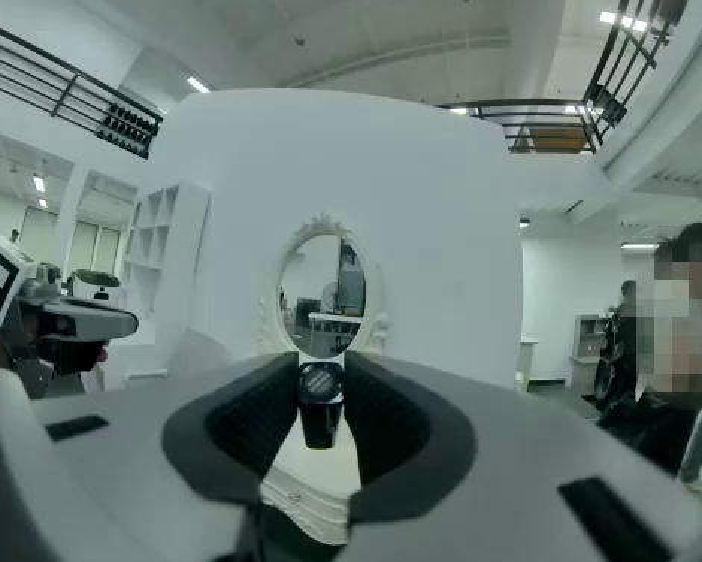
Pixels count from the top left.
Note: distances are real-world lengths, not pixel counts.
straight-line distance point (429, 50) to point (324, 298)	4985 mm.
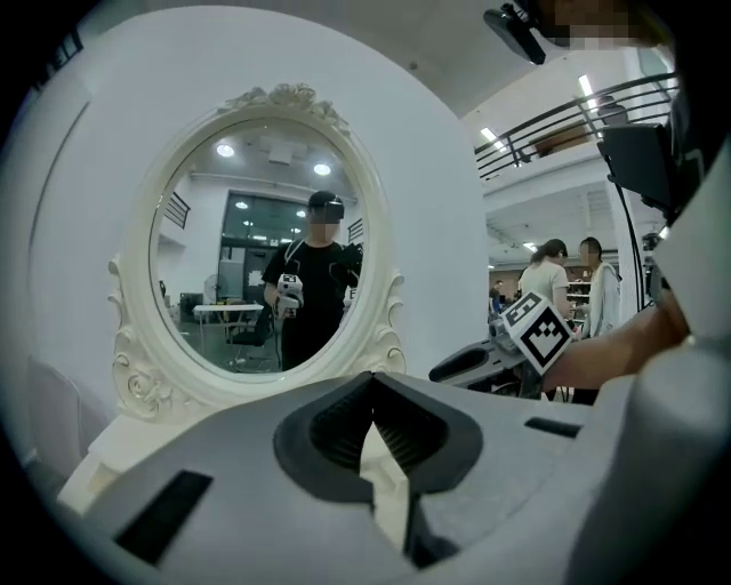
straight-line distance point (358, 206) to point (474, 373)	386 mm.
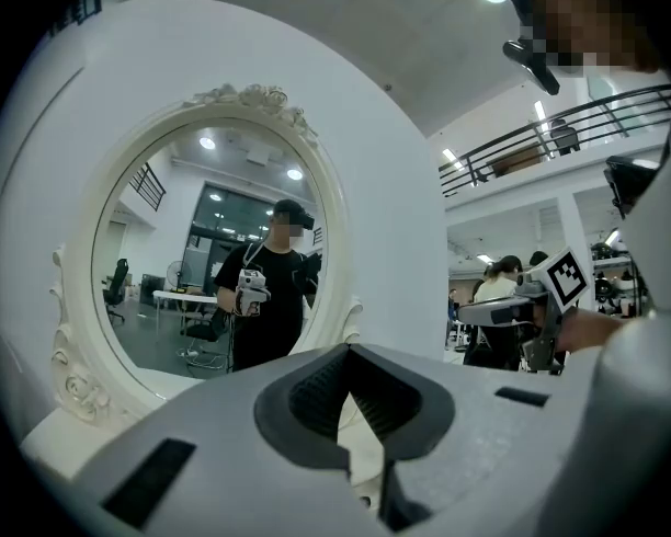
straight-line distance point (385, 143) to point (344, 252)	489 mm.
